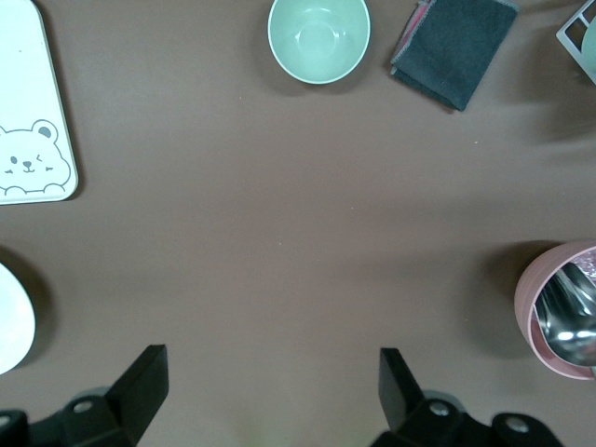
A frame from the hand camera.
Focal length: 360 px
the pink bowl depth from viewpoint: 519 mm
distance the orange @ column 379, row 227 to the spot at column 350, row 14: No orange in this image
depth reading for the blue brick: No blue brick in view
